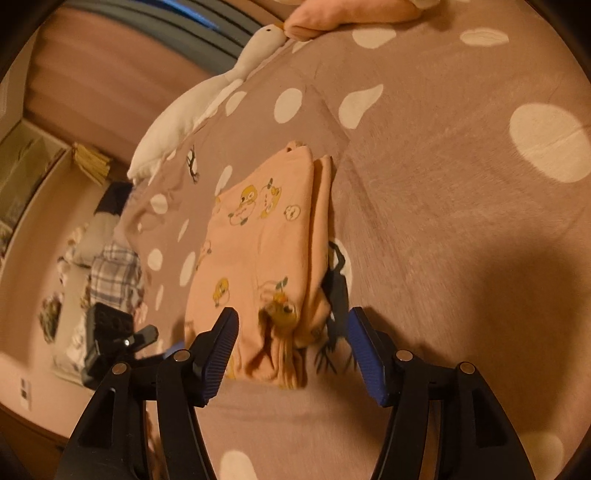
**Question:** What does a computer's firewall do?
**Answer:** Filters network traffic

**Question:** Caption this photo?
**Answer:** Gripper above a folded orange cloth

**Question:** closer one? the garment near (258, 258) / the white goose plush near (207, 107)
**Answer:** garment

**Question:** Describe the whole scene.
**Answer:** A black two-fingered gripper reaches over a bed with a brown, white-spotted cover. A folded orange cloth with a printed pattern lies between its fingers. A white plush toy rests farther back, and more household things are on the left.

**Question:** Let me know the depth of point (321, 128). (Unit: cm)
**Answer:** 22.0

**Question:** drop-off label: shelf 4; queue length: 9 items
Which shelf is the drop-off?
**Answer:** Shelf 4

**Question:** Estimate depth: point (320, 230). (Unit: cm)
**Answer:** 14.6

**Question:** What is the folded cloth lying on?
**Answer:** It is lying on a brown bed cover with white spots.

